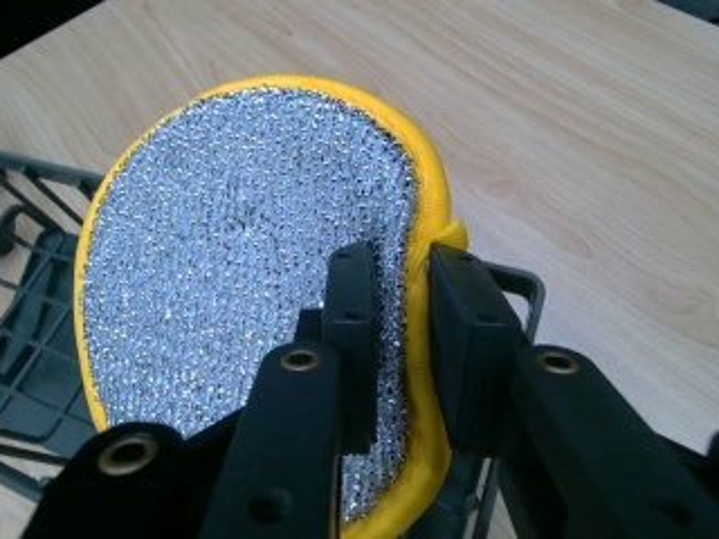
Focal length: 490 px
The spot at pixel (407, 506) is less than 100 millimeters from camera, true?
yes

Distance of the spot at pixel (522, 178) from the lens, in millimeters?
The spot at pixel (522, 178) sits about 261 millimeters away.

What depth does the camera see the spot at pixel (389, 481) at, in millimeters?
88 millimeters.

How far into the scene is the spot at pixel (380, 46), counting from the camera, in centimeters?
It's about 33 centimeters away.

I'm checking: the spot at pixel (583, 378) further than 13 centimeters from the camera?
no

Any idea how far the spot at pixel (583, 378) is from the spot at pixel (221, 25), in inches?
~15 inches

